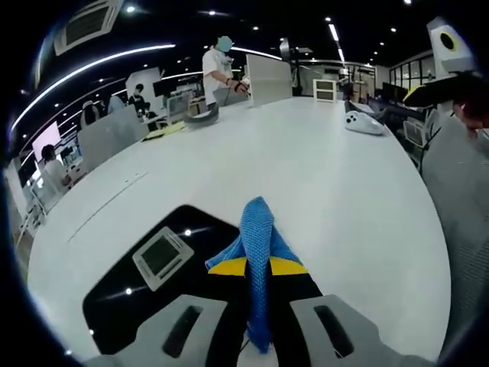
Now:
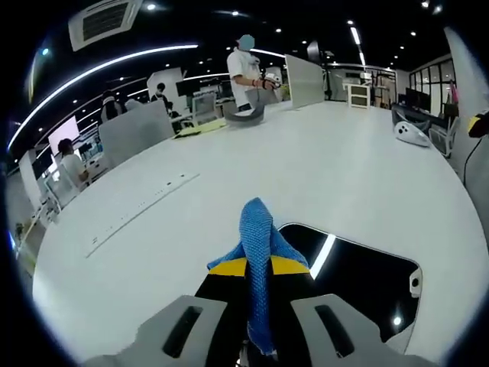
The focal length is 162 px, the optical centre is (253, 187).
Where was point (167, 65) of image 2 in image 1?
[145, 65]
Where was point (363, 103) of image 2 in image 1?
[329, 97]
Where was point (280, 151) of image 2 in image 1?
[215, 148]
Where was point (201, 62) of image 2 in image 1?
[179, 61]
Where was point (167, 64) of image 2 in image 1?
[145, 64]
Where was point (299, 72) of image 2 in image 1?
[263, 70]
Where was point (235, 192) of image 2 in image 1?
[166, 184]
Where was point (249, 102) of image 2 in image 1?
[216, 100]
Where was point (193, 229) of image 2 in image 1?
[133, 212]
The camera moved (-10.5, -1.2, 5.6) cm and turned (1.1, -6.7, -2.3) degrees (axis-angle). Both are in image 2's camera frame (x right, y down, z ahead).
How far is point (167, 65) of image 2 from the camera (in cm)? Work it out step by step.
In image 1: (145, 65)
Lens distortion: too large to triangulate
Estimated depth ≈ 367.3 cm
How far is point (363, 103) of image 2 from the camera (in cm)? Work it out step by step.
In image 1: (329, 97)
Lens distortion: too large to triangulate
Estimated depth ≈ 89.8 cm
